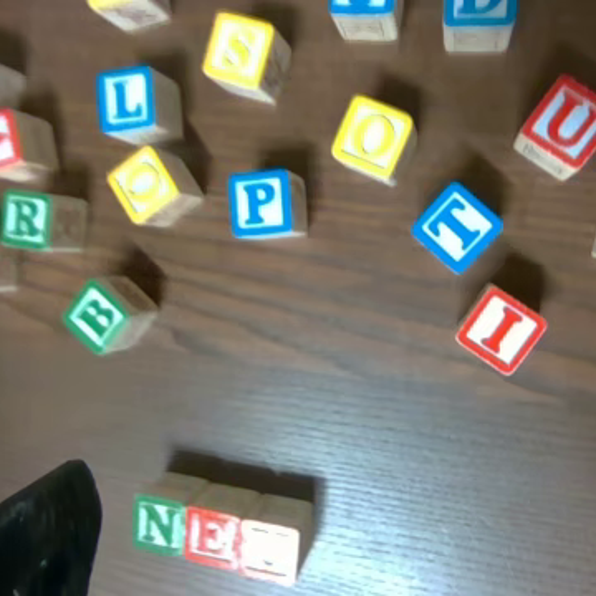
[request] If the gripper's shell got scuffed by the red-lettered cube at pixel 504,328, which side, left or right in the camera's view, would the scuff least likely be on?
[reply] left
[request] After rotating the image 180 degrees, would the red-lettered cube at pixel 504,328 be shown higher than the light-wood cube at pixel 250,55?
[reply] yes
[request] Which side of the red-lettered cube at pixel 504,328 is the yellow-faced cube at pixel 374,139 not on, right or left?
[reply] right
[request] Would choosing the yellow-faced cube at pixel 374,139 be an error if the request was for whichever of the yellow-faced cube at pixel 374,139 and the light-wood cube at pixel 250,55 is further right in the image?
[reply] no
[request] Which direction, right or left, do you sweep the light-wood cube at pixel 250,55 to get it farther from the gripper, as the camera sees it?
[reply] left
